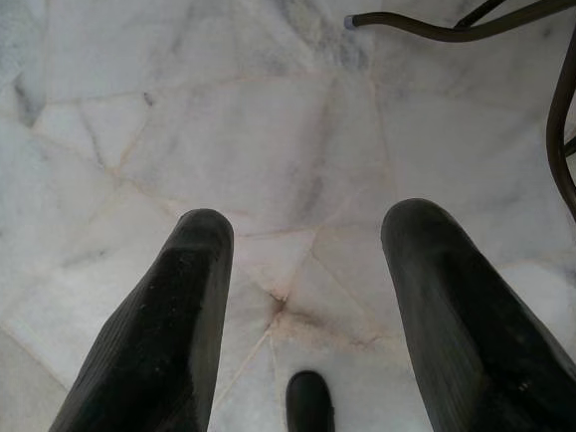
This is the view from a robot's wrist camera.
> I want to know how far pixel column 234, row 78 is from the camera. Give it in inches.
About 30.1 in from the camera.
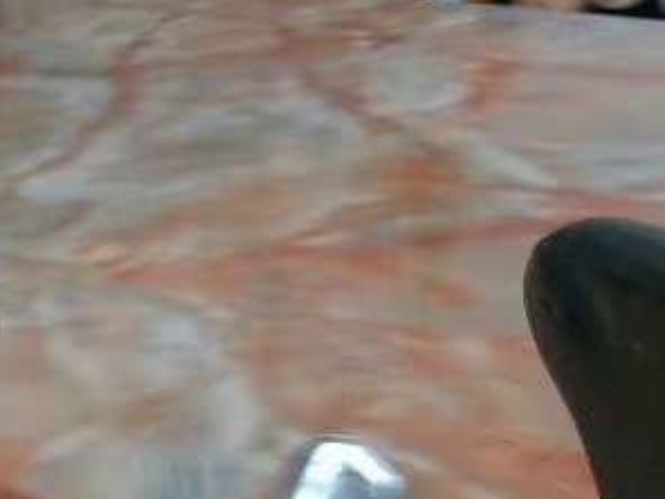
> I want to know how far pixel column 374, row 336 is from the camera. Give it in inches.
About 15.8 in from the camera.
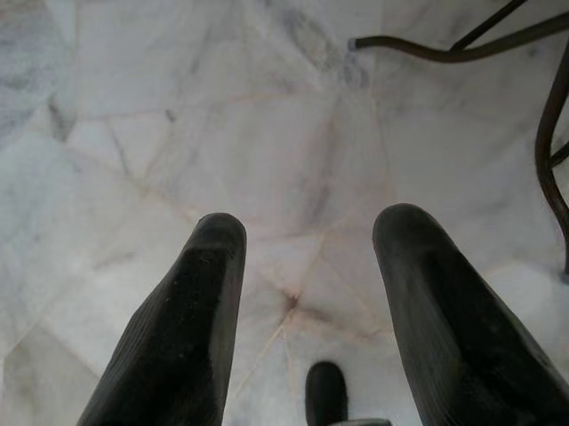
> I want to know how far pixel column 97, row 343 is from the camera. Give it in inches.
About 25.3 in from the camera.
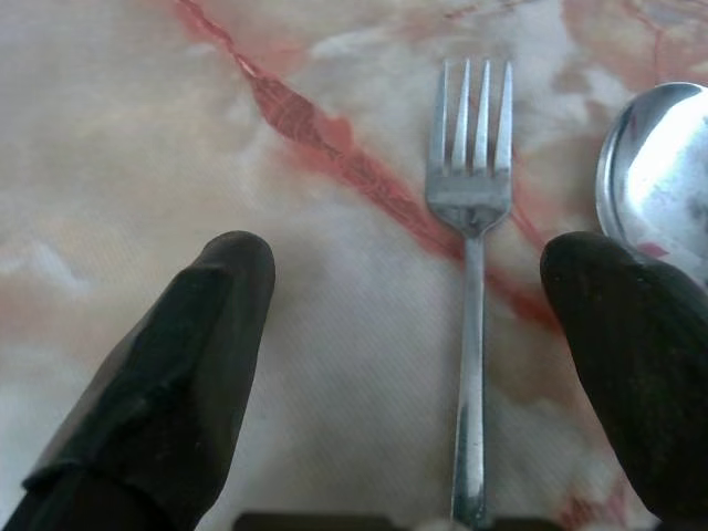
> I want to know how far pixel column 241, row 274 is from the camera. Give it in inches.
About 3.2 in from the camera.
